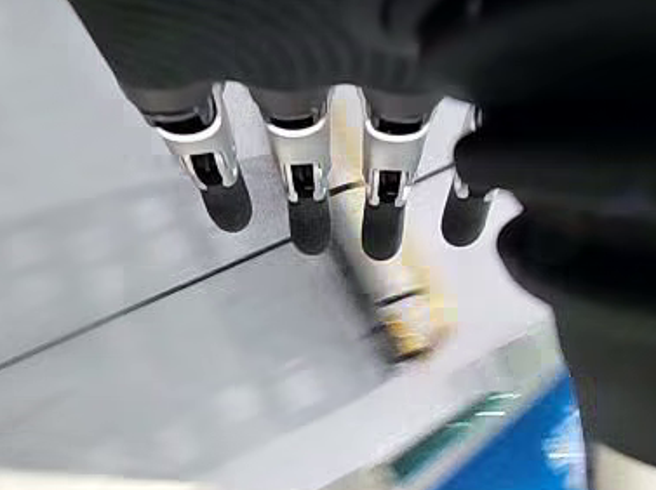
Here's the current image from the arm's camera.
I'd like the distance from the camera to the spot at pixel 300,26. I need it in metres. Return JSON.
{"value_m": 0.071}
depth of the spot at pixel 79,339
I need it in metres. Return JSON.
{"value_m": 0.541}
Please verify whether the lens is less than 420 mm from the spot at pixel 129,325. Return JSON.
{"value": false}
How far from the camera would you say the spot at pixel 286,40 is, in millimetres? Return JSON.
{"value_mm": 73}
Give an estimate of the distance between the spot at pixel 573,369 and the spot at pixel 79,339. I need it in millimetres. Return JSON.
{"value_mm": 549}
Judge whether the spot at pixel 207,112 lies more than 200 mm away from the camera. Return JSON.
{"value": false}
